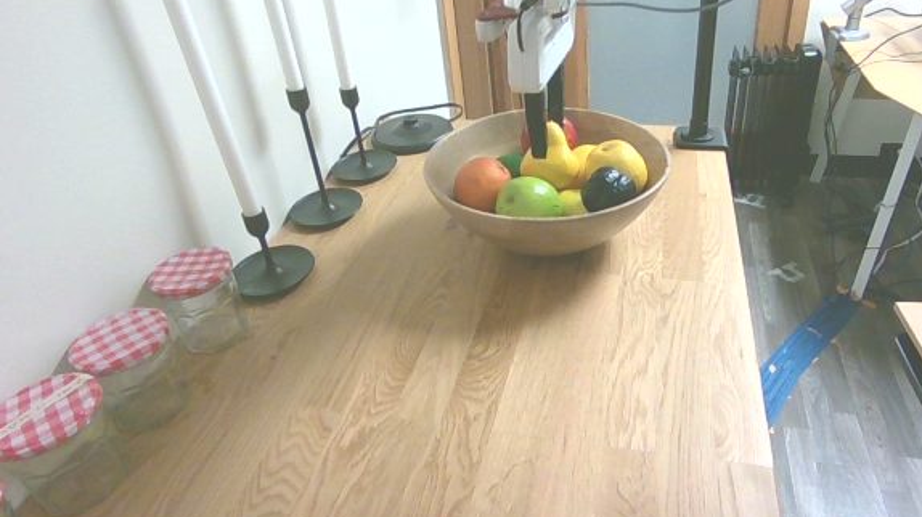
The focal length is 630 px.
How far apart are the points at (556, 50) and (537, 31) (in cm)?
8.8
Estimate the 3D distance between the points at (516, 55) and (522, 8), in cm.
4.8
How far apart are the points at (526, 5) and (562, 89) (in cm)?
18.5
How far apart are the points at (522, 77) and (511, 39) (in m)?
0.04
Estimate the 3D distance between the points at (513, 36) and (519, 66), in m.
0.03
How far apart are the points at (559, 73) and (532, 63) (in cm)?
15.0
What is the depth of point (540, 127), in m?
0.75
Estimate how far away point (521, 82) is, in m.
0.68
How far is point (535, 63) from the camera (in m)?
0.67
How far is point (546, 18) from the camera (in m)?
0.69
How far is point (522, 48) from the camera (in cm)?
66.3
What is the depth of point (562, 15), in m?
0.72
